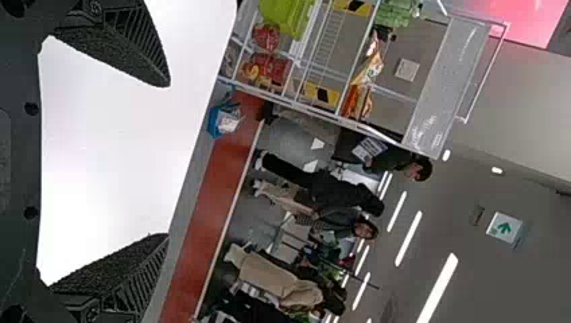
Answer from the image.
I wonder if the spot at (x=422, y=268) is further away from the camera than the spot at (x=463, y=310). Return a boolean. Answer: True
I wonder if the spot at (x=388, y=34) is further away from the camera than the spot at (x=202, y=294). Return a boolean. Answer: False
I wonder if the spot at (x=154, y=182) is further away from the camera than the spot at (x=523, y=97). Return a boolean. Answer: False
Camera-to-spot at (x=268, y=19) range, in meters? Number only. Answer: 1.45
